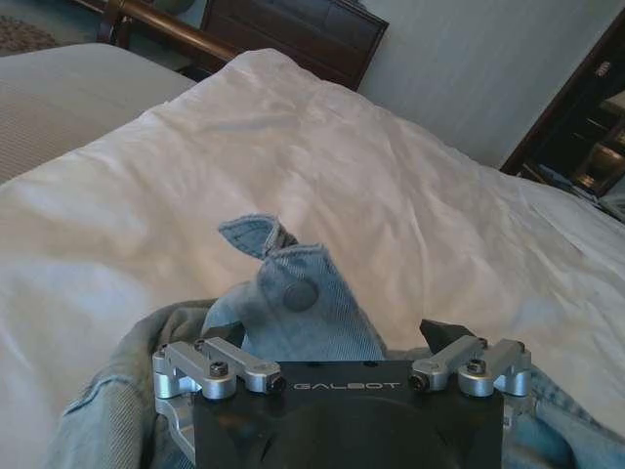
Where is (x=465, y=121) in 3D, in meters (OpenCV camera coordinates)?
(1.308, -1.021, 3.343)

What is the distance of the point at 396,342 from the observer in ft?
1.333

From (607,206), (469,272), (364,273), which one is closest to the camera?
(364,273)

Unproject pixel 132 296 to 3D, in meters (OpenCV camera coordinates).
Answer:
(-0.131, 0.041, 0.274)

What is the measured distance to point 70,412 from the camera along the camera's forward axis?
173 millimetres

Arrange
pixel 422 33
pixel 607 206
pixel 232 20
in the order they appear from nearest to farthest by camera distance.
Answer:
pixel 607 206, pixel 232 20, pixel 422 33

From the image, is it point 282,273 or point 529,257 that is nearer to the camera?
point 282,273

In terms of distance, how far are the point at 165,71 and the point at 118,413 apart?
4.260 feet

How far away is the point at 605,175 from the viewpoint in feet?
7.049

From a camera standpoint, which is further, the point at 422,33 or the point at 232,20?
the point at 422,33

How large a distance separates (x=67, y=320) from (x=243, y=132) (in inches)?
18.41

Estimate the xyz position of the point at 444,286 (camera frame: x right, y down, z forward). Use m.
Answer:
(0.177, 0.065, 0.526)

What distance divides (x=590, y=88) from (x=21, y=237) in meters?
3.779

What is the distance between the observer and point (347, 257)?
0.473 metres

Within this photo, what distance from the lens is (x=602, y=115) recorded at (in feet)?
9.733

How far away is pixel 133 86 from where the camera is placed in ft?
3.423

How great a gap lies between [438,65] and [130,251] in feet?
10.970

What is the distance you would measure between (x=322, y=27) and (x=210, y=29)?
0.764 meters

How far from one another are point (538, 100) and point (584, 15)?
0.633 m

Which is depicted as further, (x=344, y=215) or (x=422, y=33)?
(x=422, y=33)

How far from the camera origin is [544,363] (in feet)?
1.606

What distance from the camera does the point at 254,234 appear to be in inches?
9.28

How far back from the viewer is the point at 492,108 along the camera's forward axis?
3.275m
